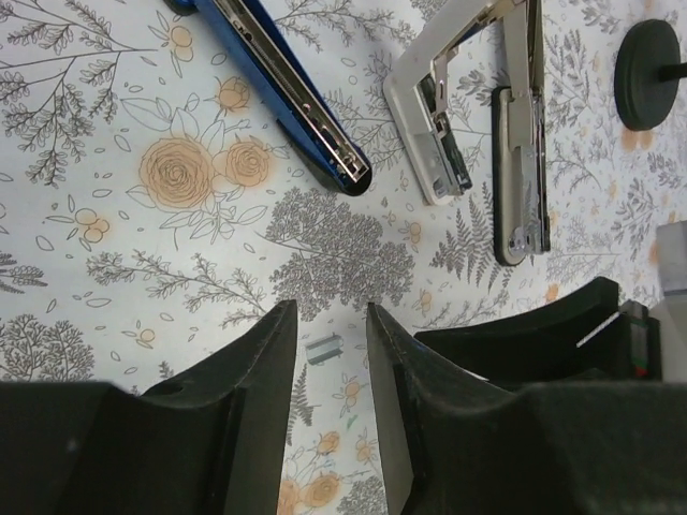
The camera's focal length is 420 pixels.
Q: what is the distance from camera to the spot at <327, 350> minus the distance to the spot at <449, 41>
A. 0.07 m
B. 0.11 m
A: A.
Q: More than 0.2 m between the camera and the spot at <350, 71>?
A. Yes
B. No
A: A.
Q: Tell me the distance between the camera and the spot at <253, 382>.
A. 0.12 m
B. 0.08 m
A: B.
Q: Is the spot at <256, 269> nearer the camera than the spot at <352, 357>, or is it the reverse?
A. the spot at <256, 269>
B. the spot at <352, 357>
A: A.
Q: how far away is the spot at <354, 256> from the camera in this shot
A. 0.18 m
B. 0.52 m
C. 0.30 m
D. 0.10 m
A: C.
